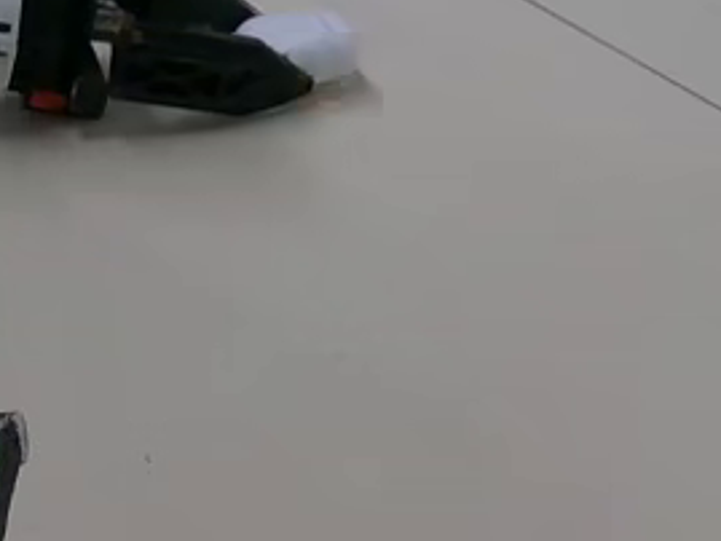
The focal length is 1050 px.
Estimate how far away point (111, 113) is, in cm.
39.4
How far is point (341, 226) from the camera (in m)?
0.34
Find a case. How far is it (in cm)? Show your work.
Pixel: (304, 38)
Opposite edges: (272, 13), (357, 69)
Span in the image = sqrt((357 - 272)**2 + (69 - 13)**2) = 102 px
Real span ~ 4.0 cm
Depth = focal length * real span / span in the image = 1050 * 4.0 / 102 = 41.2 cm
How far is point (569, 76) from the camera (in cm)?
43.5
